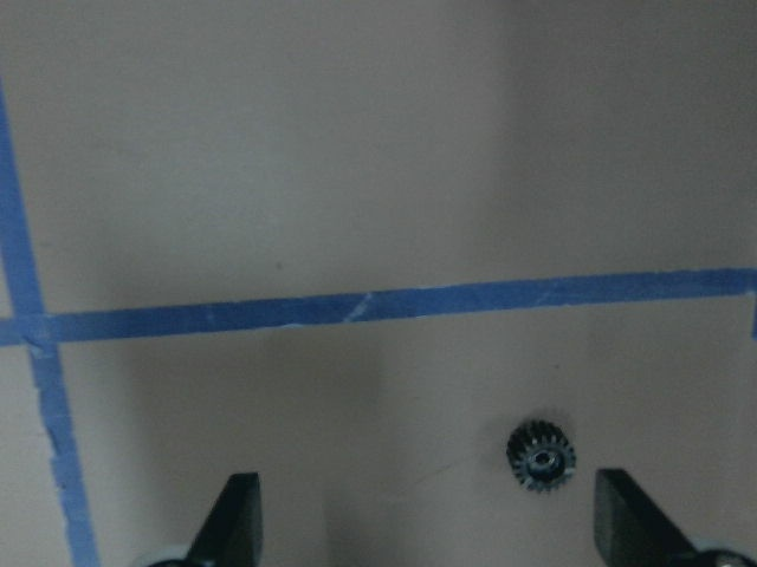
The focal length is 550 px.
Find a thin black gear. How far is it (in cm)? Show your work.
Location: (539, 451)
Edge pixels: (520, 426), (559, 485)
Size in the image = sqrt((559 - 520)**2 + (485 - 426)**2) = 71 px
Physical size ~ 2.5 cm
Distance from the camera = focal length * physical size / size in the image = 550 * 2.5 / 71 = 19.4 cm
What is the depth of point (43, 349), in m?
0.179
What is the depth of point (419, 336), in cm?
18.4
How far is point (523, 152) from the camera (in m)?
0.171
